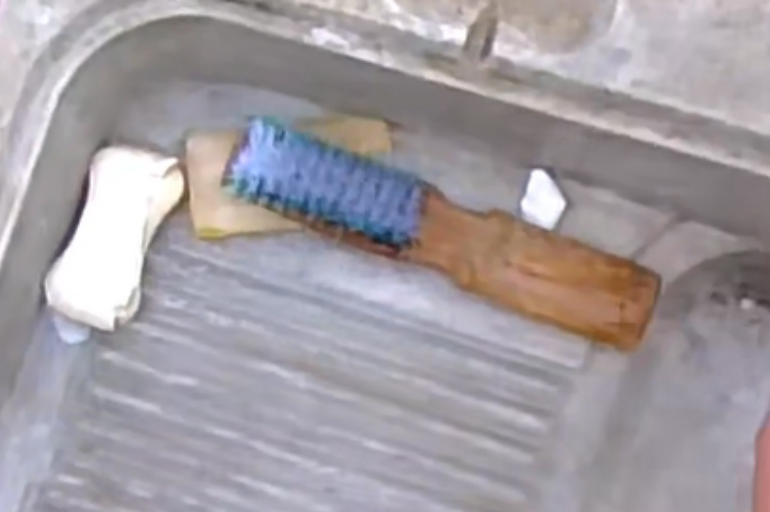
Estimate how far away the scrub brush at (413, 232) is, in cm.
56.6
